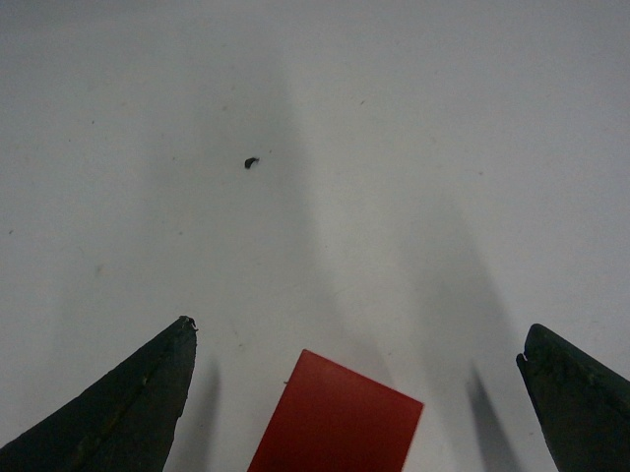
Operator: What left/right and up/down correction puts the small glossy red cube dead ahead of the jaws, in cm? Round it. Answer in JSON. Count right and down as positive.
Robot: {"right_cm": -1, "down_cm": 1}
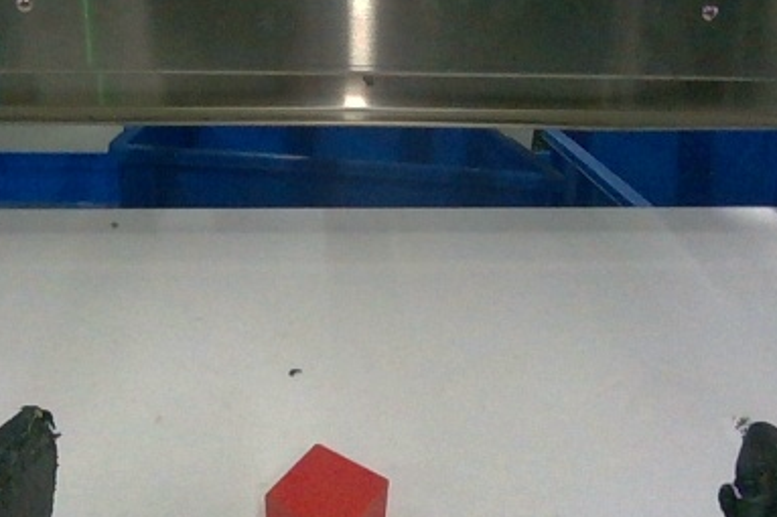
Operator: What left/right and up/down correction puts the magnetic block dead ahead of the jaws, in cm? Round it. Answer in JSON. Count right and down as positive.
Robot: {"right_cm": -1, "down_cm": 16}
